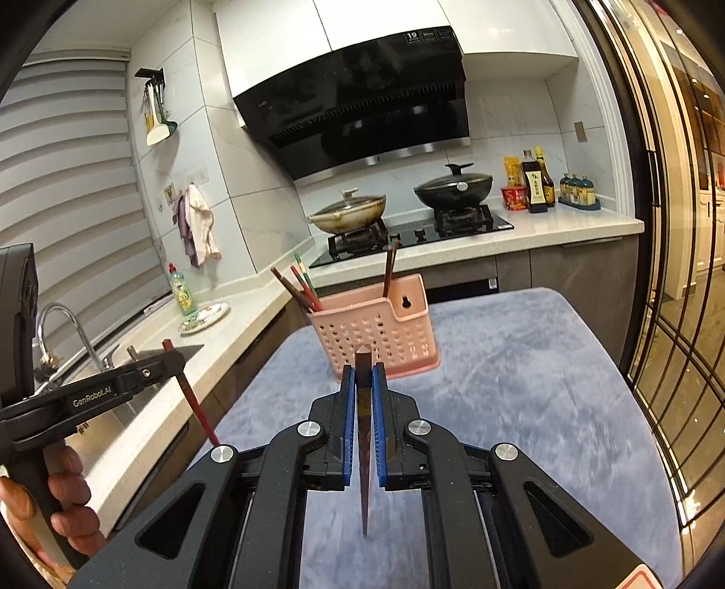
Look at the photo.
- closest between point (333, 308) and point (273, 168): point (333, 308)
- depth to point (530, 119): 99.1 centimeters
- distance from camera to point (415, 118): 101.5 centimeters
- dist point (523, 136) to point (530, 119): 10.9 centimeters
- farther target (point (523, 136), point (350, 493)): point (523, 136)
